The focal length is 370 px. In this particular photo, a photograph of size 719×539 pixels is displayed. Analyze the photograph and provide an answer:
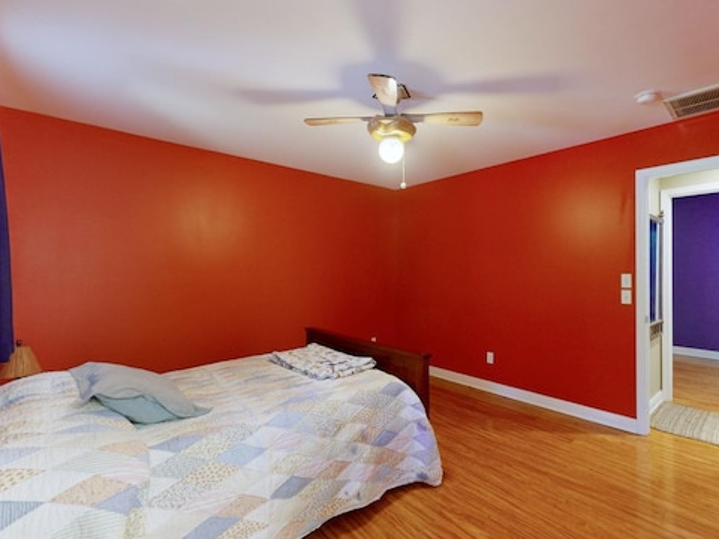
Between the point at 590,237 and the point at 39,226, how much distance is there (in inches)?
169

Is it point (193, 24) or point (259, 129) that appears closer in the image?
point (193, 24)

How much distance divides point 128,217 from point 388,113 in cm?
228

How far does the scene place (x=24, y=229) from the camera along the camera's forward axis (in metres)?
2.84

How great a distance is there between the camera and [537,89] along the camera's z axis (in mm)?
2208

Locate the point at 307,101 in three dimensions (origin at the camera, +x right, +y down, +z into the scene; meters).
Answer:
(-0.32, -1.10, 2.48)

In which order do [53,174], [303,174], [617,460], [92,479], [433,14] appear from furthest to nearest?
[303,174], [53,174], [617,460], [433,14], [92,479]

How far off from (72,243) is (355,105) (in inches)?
91.9

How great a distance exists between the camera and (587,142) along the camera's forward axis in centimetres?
306

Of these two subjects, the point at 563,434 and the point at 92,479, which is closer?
the point at 92,479

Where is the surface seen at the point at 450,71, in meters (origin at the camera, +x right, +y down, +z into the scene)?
(0.52, -1.12, 2.06)

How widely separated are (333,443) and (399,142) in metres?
1.73

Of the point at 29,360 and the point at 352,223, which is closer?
the point at 29,360

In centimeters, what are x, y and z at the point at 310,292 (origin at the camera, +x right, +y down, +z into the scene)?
(-51, 26, 424)

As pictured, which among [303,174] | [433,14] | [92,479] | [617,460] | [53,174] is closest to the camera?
[92,479]

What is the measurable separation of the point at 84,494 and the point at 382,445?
1.33 meters

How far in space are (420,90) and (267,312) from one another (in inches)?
102

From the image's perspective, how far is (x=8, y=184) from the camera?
2.79 metres

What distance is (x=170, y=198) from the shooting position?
11.2 ft

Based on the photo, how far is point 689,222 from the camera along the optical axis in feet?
16.8

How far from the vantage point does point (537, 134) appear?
2.94 meters

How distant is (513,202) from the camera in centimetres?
367

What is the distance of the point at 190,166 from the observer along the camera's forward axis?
3.49m
